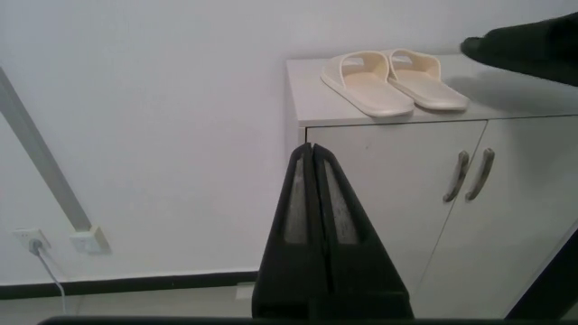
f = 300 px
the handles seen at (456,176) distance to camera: 14.5 inches
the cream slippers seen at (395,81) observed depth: 14.2 inches
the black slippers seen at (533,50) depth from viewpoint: 10.1 inches
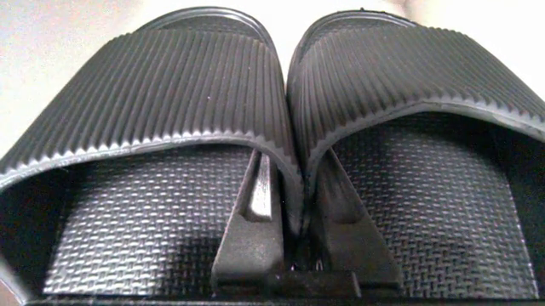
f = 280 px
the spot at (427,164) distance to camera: 5.3 inches
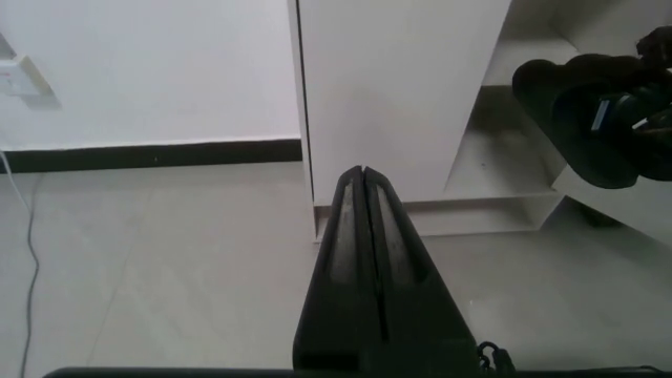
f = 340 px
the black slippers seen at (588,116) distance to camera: 12.3 inches
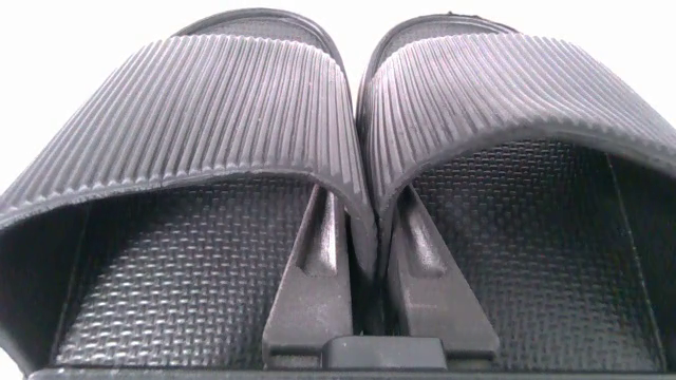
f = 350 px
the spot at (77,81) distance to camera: 10.5 inches
